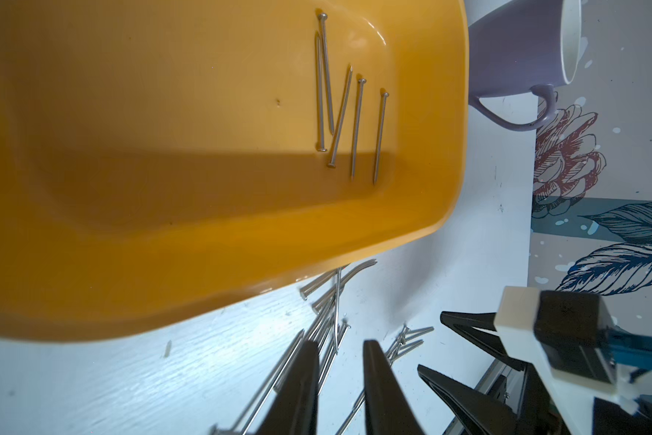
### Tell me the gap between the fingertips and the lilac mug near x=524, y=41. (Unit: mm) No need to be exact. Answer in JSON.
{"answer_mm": 272}

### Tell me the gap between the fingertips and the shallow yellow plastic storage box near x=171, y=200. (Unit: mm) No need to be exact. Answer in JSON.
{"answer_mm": 106}

